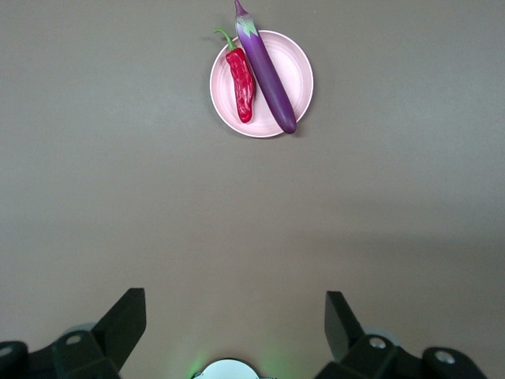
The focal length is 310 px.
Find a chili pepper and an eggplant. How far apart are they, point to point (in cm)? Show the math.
Chili pepper: pixel (235, 57), depth: about 56.6 cm
Eggplant: pixel (267, 76), depth: about 55.4 cm
Gap in the image plane: about 7.1 cm
Depth gap = 56.6 - 55.4 = 1.2 cm
Distance = sqrt(gap in the image plane^2 + depth gap^2) = sqrt(7.1^2 + 1.2^2) = 7.2 cm
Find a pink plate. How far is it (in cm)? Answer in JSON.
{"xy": [292, 63], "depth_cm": 58.9}
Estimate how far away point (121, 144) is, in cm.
64.4
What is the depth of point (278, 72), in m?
0.595
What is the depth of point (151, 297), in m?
0.693
